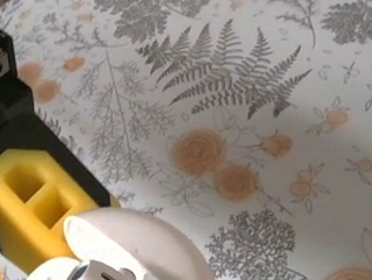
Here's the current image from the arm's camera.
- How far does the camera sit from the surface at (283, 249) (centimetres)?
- About 33.9 centimetres.
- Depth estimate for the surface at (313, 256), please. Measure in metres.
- About 0.332 metres from the camera.
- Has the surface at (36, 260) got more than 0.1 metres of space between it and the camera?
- Yes.
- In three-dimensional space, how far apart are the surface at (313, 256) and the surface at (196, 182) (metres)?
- ~0.094 metres
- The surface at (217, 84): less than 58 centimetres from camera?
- Yes.
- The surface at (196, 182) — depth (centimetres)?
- Its depth is about 38.5 centimetres.
